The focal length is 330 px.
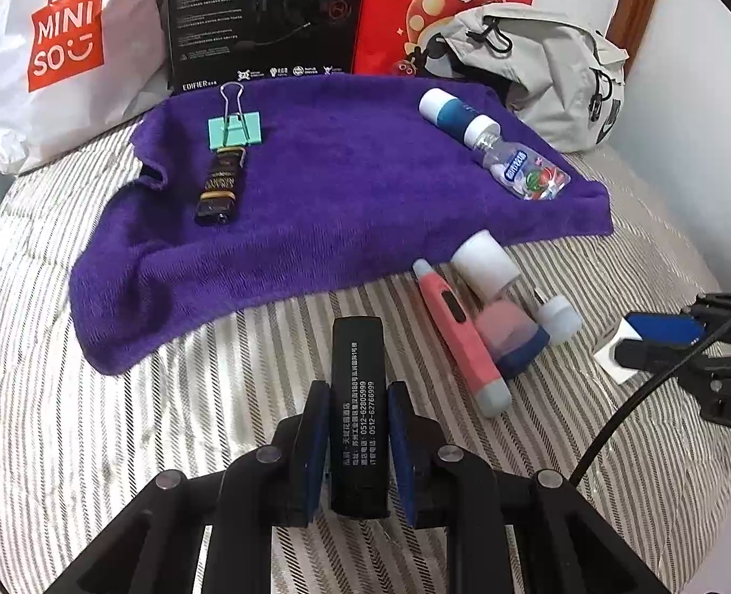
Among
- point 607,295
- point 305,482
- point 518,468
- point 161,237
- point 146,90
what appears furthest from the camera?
point 146,90

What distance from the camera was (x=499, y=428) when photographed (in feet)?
0.454

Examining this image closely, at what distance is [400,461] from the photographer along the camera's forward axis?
0.275 ft

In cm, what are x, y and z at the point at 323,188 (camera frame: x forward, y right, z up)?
(20.7, -2.8, 7.1)

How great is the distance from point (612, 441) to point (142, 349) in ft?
0.834

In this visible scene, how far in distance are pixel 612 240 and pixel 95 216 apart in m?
0.440

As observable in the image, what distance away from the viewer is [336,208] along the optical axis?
7.80 inches

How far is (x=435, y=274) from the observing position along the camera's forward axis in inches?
6.62

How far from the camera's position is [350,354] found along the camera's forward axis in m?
0.125

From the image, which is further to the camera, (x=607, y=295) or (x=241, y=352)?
(x=607, y=295)

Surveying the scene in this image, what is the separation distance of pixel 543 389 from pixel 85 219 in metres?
0.325

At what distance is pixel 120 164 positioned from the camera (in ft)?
0.710

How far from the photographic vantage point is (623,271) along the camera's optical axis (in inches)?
8.79

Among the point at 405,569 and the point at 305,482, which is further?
the point at 405,569

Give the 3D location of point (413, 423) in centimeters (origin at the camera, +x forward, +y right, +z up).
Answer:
(9.3, 1.4, -3.8)

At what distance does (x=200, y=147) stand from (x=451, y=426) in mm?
259

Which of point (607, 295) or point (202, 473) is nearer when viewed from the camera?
point (202, 473)

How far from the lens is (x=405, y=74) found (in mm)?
332

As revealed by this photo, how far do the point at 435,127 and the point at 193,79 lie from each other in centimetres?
27.1

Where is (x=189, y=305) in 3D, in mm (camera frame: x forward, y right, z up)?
(140, -83, -4)

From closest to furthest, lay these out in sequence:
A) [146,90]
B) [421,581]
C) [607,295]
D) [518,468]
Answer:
[421,581]
[518,468]
[607,295]
[146,90]

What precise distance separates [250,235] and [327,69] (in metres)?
0.306

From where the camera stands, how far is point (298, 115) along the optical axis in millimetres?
262
